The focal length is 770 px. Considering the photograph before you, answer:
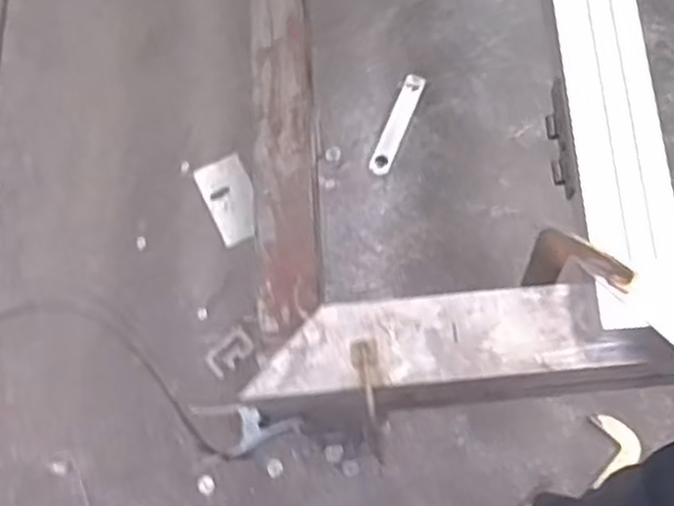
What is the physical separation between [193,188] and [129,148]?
0.181 m

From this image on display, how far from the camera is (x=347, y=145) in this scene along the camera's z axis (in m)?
1.649

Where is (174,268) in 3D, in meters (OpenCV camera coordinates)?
(-0.323, 0.030, 1.600)

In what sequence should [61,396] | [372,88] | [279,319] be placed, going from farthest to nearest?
[372,88], [61,396], [279,319]

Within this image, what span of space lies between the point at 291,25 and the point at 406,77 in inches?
23.20

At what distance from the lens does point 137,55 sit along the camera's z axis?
181.0 centimetres

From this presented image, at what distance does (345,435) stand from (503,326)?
62.8 cm

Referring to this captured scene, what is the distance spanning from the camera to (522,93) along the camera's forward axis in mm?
1625

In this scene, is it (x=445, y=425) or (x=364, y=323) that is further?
(x=445, y=425)

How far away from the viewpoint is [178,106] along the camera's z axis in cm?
171.3

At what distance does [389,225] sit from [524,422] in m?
0.469

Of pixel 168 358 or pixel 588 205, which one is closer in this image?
pixel 588 205

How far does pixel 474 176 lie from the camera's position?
1583 mm

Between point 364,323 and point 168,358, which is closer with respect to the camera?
point 364,323

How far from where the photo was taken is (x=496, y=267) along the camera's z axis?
60.14 inches

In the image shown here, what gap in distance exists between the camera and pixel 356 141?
1647 millimetres

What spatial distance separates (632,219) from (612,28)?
0.815 ft

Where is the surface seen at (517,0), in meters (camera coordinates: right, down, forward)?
(0.417, -0.578, 1.723)

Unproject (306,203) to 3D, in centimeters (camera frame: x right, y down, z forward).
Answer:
(-3.8, -6.6, 103.9)

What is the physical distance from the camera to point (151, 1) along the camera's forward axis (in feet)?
6.173

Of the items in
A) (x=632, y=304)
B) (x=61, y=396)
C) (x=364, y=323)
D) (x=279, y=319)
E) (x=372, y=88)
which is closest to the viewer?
(x=632, y=304)

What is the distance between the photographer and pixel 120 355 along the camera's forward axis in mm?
1554

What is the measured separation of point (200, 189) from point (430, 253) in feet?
1.647
